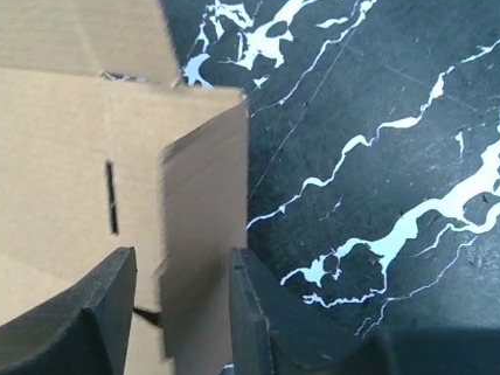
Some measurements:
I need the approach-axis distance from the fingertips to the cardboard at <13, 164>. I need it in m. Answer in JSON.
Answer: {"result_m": 0.062}
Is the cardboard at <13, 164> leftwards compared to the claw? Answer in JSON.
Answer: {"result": true}
